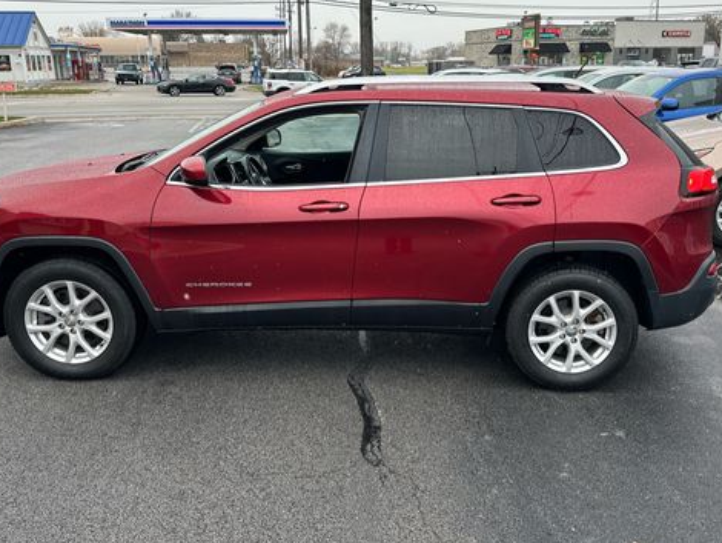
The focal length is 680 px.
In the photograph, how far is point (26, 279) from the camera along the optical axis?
13.1ft

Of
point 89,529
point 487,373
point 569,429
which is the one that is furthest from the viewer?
point 487,373

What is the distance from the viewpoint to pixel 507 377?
4.15 metres

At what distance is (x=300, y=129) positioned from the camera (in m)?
5.16

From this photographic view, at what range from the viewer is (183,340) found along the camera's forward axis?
186 inches

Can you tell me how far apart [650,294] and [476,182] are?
3.90 ft

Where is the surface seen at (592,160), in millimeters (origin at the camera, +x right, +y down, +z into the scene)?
(1301, -622, 3766)

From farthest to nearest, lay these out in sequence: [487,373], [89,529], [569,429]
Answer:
[487,373] > [569,429] > [89,529]

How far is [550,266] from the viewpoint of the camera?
12.7 feet

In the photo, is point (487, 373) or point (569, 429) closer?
point (569, 429)

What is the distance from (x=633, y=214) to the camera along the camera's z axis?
12.1 ft

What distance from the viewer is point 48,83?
2454 inches

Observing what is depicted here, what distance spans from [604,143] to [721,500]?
6.28 feet

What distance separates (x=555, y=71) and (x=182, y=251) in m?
18.1

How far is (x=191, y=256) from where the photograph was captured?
386 centimetres

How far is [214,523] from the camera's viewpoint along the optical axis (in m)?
2.89

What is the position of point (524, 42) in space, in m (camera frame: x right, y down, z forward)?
(8.63, -12.08, 35.19)

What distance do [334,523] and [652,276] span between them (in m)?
2.21

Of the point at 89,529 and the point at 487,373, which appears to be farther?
the point at 487,373

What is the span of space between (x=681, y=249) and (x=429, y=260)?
4.66 feet

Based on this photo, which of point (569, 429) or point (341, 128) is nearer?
point (569, 429)

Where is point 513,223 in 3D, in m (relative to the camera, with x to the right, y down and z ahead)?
(0.84, -0.26, 3.70)

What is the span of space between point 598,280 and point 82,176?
3079 mm
